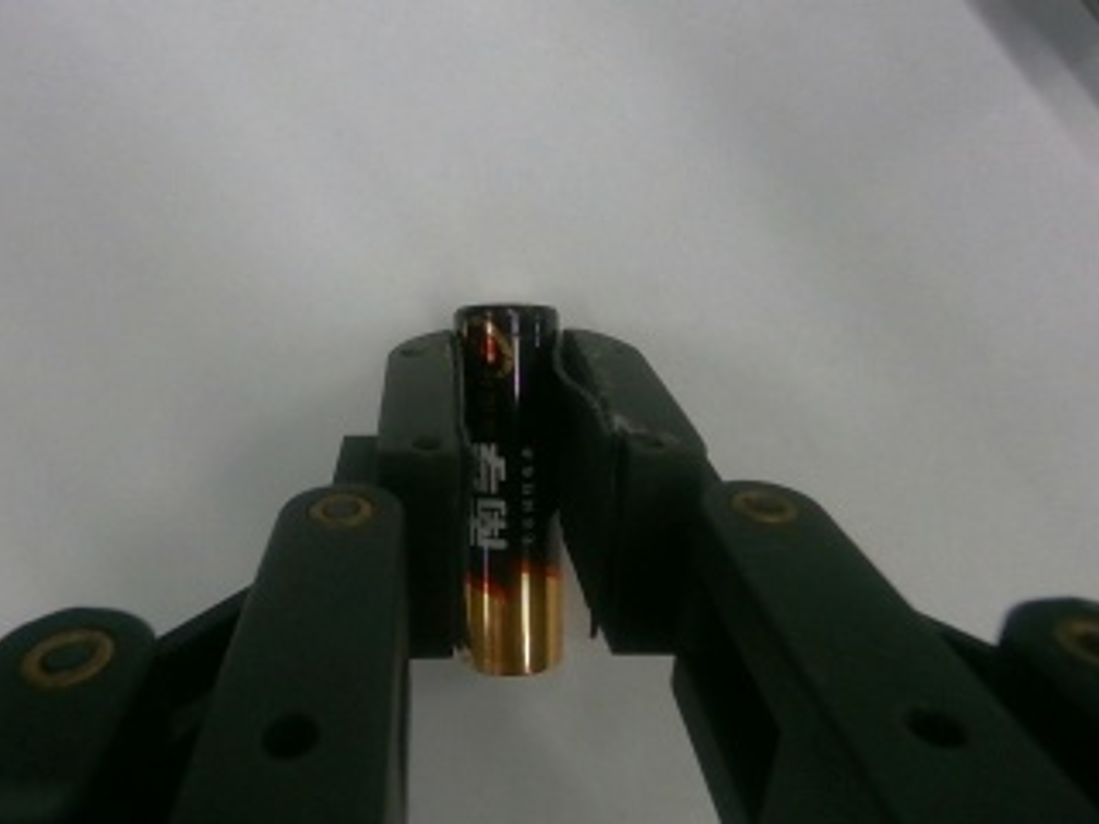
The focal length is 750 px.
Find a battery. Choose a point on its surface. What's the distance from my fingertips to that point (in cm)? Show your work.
Where the fingertips would meet: pixel (511, 455), depth ≈ 11.2 cm
Battery: pixel (506, 334), depth ≈ 9.2 cm
Forward = object depth - fingertip depth = 9.2 - 11.2 = -2.0 cm
Right of the fingertips ≈ -0.2 cm
Down from the fingertips ≈ -1.6 cm
Distance = √(forward² + right² + down²) = √((-2.0)² + (-0.2)² + (-1.6)²) = 2.6 cm
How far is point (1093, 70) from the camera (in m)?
0.105
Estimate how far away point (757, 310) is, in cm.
10.8
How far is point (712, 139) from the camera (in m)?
0.107
